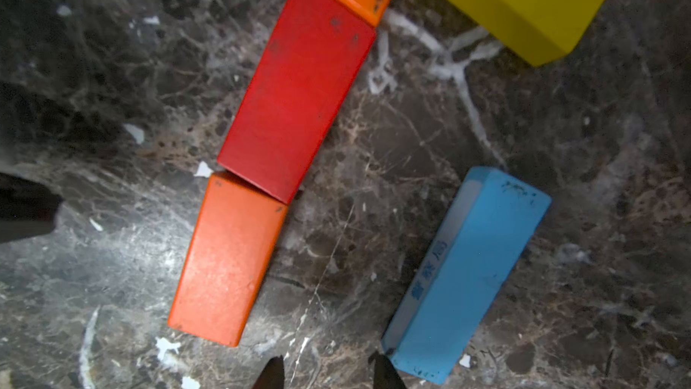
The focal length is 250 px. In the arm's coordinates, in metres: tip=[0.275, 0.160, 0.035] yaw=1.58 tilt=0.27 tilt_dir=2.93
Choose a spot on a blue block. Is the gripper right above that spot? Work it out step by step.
Blue block: pixel (498, 209)
Going straight down, the gripper lands at: (322, 325)
Error right in the image ≈ 0.066 m
Error up in the image ≈ 0.054 m
Image right, in the arm's axes = (cos(yaw), sin(yaw)) = (cos(1.58), sin(1.58)) = (-0.009, 1.000)
Image up, in the arm's axes = (-sin(yaw), cos(yaw)) = (-1.000, -0.009)
Move = error right * image right + error up * image up = 0.066 * (-0.009, 1.000) + 0.054 * (-1.000, -0.009) = (-0.055, 0.066) m
New position = tip + move = (0.275, 0.160) + (-0.055, 0.066) = (0.220, 0.226) m
Length of the move = sqrt((-0.055)^2 + 0.066^2) = 0.086 m
Lined up (within 0.02 m)? 0.086 >= 0.02, so no
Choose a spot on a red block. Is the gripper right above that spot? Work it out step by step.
Red block: pixel (321, 39)
Going straight down, the gripper lands at: (322, 325)
Error right in the image ≈ -0.002 m
Error up in the image ≈ 0.106 m
Image right, in the arm's axes = (cos(yaw), sin(yaw)) = (cos(1.58), sin(1.58)) = (-0.009, 1.000)
Image up, in the arm's axes = (-sin(yaw), cos(yaw)) = (-1.000, -0.009)
Move = error right * image right + error up * image up = -0.002 * (-0.009, 1.000) + 0.106 * (-1.000, -0.009) = (-0.106, -0.003) m
New position = tip + move = (0.275, 0.160) + (-0.106, -0.003) = (0.169, 0.157) m
Length of the move = sqrt((-0.106)^2 + (-0.003)^2) = 0.106 m
Lined up (within 0.02 m)? 0.106 >= 0.02, so no
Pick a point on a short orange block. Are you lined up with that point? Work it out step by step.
Short orange block: pixel (241, 218)
Going straight down, the gripper lands at: (322, 325)
Error right in the image ≈ -0.032 m
Error up in the image ≈ 0.051 m
Image right, in the arm's axes = (cos(yaw), sin(yaw)) = (cos(1.58), sin(1.58)) = (-0.009, 1.000)
Image up, in the arm's axes = (-sin(yaw), cos(yaw)) = (-1.000, -0.009)
Move = error right * image right + error up * image up = -0.032 * (-0.009, 1.000) + 0.051 * (-1.000, -0.009) = (-0.051, -0.032) m
New position = tip + move = (0.275, 0.160) + (-0.051, -0.032) = (0.224, 0.128) m
Length of the move = sqrt((-0.051)^2 + (-0.032)^2) = 0.060 m
Lined up (within 0.02 m)? 0.060 >= 0.02, so no
